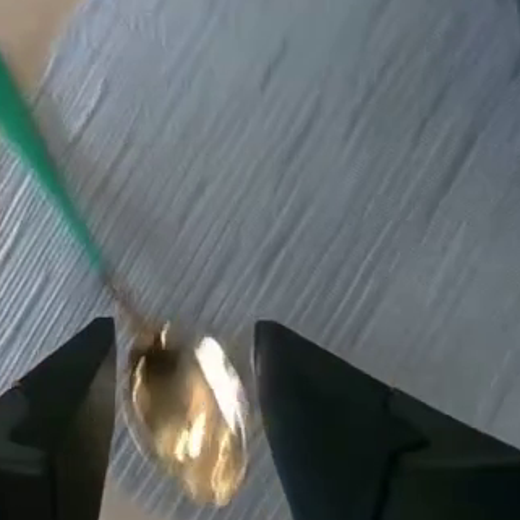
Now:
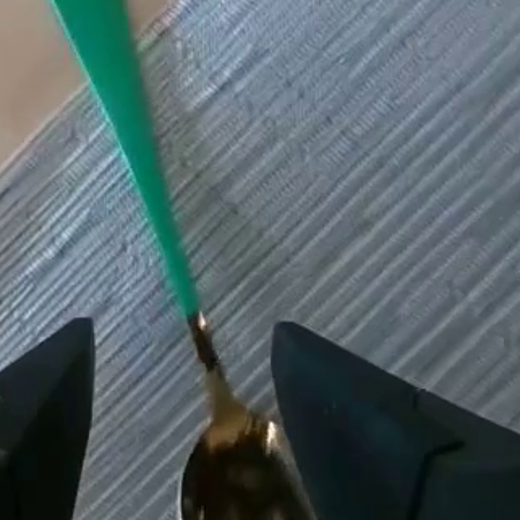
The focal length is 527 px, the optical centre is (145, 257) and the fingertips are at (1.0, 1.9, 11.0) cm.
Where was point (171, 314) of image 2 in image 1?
[92, 274]
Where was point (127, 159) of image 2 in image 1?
[37, 179]
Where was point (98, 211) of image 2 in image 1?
[27, 218]
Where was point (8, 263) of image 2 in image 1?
out of view
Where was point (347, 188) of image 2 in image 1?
[184, 166]
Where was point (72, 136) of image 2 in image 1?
out of view
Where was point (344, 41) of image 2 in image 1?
[162, 68]
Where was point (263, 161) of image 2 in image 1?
[126, 159]
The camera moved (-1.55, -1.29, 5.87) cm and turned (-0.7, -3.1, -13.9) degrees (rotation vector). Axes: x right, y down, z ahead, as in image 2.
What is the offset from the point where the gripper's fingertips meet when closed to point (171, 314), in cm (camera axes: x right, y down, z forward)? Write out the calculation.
In image 1: (92, 274)
Lens distortion: small
Corrected for the turn = (92, 274) rotated by (0.7, 3.1, 13.9) degrees = (119, 258)
Shift in y = 258 - 314 = -56 px
Pixels from centre = 258 - 257 = 1 px
Depth = (focal length * move down - pixels from centre * move ahead) / shift = (527 * (-1.29) - 1 * 5.87) / (-56) = (-679.83 - 5.87) / (-56) = -685.7 / (-56) = 12.2 cm
Right of the camera = (x - centre x) * depth / focal length = (171 - 145) * 12.2 / 527 = 0.6 cm
Down from the camera = (y - centre y) * depth / focal length = (314 - 257) * 12.2 / 527 = 1.3 cm
Offset = (right, down, depth) - fingertips = (0.6, 1.3, 12.2) - (1.0, 1.9, 11.0) = (-0.4, -0.6, 1.2) cm
Would the fingertips close on that exact spot? maybe
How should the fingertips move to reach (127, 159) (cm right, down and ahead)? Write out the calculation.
In image 1: (37, 179)
Lens distortion: small
Corrected for the turn = (37, 179) rotated by (0.7, 3.1, 13.9) degrees = (88, 153)
Shift in x = 88 - 127 = -39 px
Pixels from centre = 88 - 145 = -57 px
Depth = (focal length * move right - pixels from centre * move ahead) / shift = (527 * (-1.55) - (-57) * 5.87) / (-39) = (-816.85 - (-334.59)) / (-39) = -482.26 / (-39) = 12.4 cm
Right of the camera = (x - centre x) * depth / focal length = (127 - 145) * 12.4 / 527 = -0.4 cm
Down from the camera = (y - centre y) * depth / focal length = (159 - 257) * 12.4 / 527 = -2.3 cm
Offset = (right, down, depth) - fingertips = (-0.4, -2.3, 12.4) - (1.0, 1.9, 11.0) = (-1.4, -4.2, 1.4) cm
Would the fingertips close on that exact spot? no
